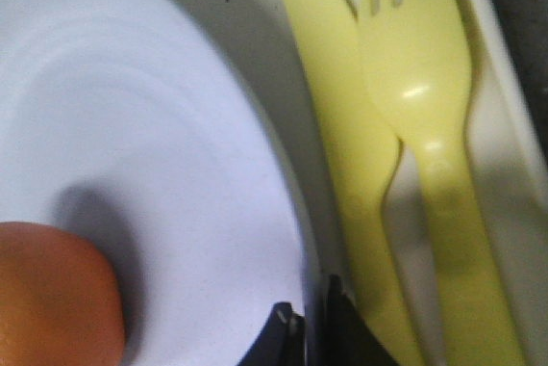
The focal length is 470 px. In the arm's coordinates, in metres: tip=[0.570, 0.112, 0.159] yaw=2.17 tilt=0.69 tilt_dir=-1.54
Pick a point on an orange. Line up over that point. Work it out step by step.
Orange: pixel (48, 326)
Where the gripper would land: (316, 337)
Gap right in the picture ≈ -0.081 m
Gap up in the picture ≈ -0.002 m
Picture right, in the arm's axes = (cos(yaw), sin(yaw)) = (cos(2.17), sin(2.17)) = (-0.564, 0.826)
Picture up, in the arm's axes = (-sin(yaw), cos(yaw)) = (-0.826, -0.564)
Move = gap right * picture right + gap up * picture up = -0.081 * (-0.564, 0.826) + (-0.002) * (-0.826, -0.564) = (0.047, -0.066) m
New position = tip + move = (0.570, 0.112) + (0.047, -0.066) = (0.617, 0.046) m
Length of the move = sqrt(0.047^2 + (-0.066)^2) = 0.081 m
Lined up to begin with (within 0.02 m)? 0.081 >= 0.02, so no
